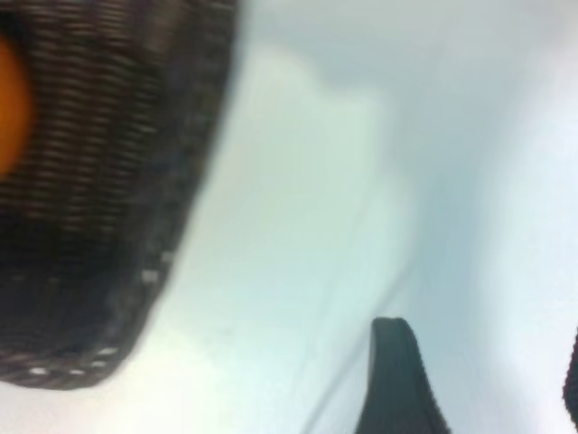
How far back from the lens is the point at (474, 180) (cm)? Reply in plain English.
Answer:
The range from the camera to the point at (474, 180) is 36.4 centimeters.
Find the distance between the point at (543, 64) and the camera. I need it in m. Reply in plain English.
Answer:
In camera coordinates, the point at (543, 64) has a depth of 0.361 meters.
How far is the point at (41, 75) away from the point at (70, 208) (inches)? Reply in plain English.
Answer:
The segment joining the point at (41, 75) and the point at (70, 208) has a length of 3.1 inches.
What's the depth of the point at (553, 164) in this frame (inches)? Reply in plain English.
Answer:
The point at (553, 164) is at a depth of 14.4 inches.
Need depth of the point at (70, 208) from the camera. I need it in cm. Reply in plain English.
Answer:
The z-distance from the camera to the point at (70, 208) is 28.1 centimeters.
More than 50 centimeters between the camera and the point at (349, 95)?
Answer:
no
